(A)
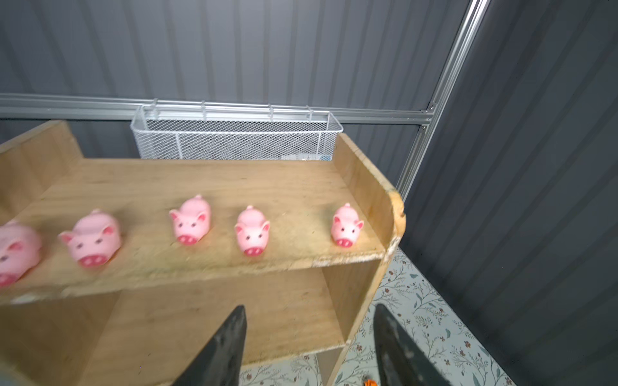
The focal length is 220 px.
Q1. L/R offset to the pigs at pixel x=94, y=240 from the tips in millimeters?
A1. Left by 176 millimeters

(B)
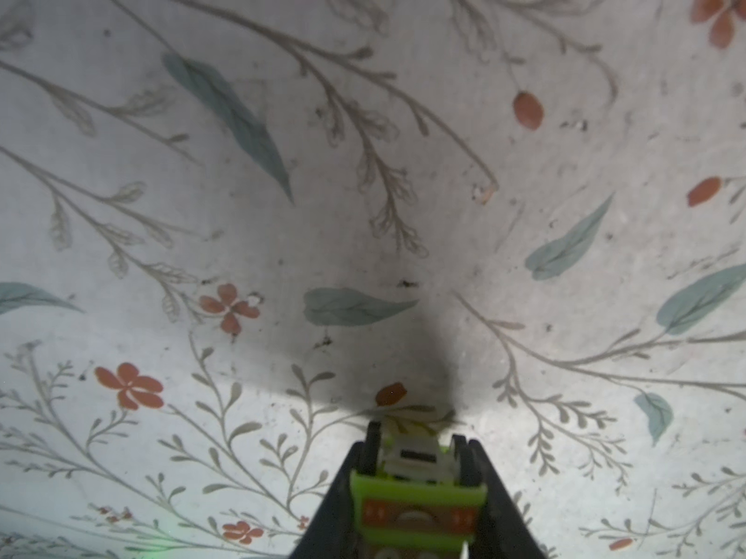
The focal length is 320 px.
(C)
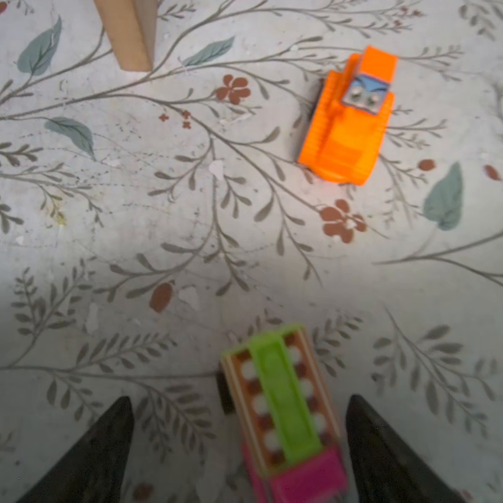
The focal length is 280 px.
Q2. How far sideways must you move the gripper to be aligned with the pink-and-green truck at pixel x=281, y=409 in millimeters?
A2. Right by 11 millimeters

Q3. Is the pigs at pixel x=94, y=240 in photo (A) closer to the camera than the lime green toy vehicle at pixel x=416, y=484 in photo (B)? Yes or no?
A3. No

